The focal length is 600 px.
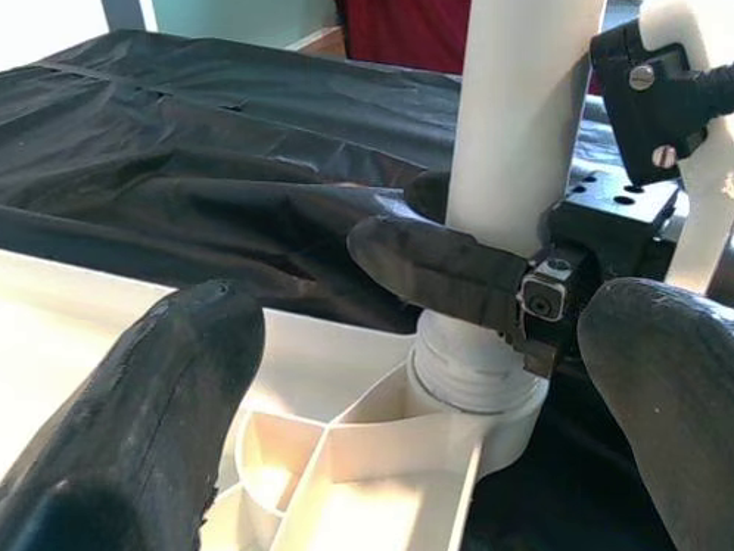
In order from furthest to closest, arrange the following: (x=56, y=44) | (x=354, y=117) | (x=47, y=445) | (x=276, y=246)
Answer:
(x=56, y=44)
(x=354, y=117)
(x=276, y=246)
(x=47, y=445)

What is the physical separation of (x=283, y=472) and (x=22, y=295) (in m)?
0.14

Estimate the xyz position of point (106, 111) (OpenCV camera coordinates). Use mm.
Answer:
(-200, -127, 463)

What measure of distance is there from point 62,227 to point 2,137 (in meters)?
0.17

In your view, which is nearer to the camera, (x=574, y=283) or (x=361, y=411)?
(x=574, y=283)

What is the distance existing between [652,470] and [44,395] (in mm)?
213

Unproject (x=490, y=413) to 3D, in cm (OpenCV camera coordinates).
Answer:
(3.9, 4.4, 19.1)

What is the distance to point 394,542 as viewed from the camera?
7.04 inches

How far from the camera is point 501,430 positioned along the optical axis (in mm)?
195

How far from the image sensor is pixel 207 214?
12.48 inches

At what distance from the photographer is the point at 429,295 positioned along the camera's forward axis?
0.554 ft

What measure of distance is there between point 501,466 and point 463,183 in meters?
0.10

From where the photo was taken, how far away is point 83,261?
0.29 m

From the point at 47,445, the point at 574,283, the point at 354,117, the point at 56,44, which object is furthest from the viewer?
the point at 56,44

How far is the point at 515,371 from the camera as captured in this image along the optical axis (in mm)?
186

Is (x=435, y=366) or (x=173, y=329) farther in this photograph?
(x=435, y=366)

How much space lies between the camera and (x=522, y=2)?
5.45 inches

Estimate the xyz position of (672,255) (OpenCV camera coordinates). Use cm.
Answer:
(7.2, -0.5, 13.9)

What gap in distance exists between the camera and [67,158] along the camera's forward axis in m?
0.39

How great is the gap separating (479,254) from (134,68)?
0.50 m

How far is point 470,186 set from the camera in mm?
165

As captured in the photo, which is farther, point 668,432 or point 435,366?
point 435,366

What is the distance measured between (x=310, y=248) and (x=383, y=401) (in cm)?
11.5
